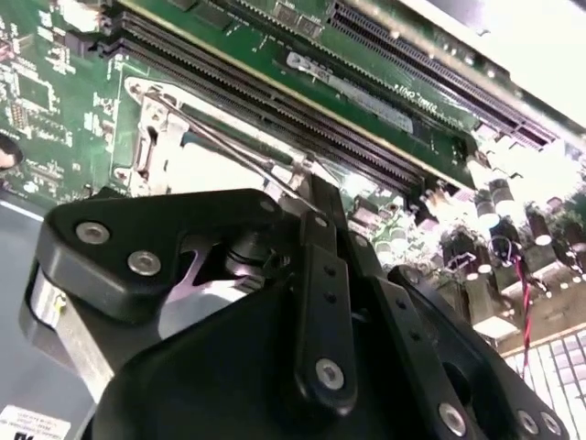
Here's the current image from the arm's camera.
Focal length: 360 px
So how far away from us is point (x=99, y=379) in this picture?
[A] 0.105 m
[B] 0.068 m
B
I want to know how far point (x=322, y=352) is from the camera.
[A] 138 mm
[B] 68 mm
B
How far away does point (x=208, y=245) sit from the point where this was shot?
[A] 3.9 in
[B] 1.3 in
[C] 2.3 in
A
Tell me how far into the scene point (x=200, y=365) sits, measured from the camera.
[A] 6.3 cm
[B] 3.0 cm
A
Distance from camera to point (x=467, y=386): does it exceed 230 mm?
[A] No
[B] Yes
A
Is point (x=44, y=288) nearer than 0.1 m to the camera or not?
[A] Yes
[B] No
A
